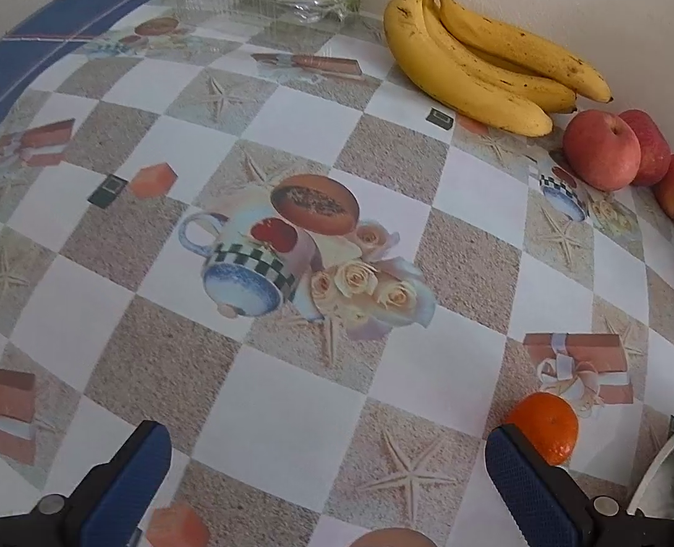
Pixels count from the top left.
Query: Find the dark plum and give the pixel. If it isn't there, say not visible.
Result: not visible
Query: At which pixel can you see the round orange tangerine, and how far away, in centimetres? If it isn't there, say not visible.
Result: 545,428, 14.7 cm
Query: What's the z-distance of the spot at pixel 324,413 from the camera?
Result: Around 16.9 cm.
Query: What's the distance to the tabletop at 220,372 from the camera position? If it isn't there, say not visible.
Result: Around 17.0 cm.
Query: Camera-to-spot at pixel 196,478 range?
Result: Around 14.6 cm.
